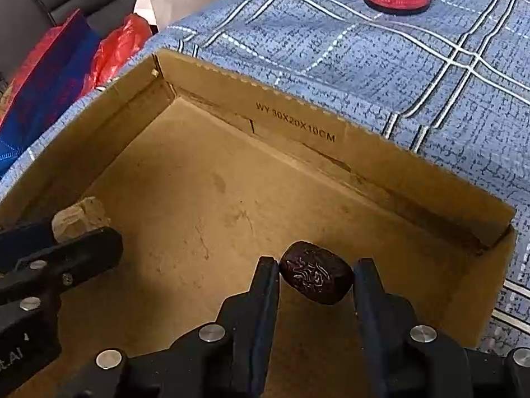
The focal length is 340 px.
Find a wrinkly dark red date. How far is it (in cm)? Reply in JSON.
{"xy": [312, 270], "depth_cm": 12.0}
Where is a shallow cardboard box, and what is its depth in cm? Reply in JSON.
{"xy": [210, 169], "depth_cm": 17.1}
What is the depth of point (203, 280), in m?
0.139
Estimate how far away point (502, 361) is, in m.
0.066
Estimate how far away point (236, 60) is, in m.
0.206
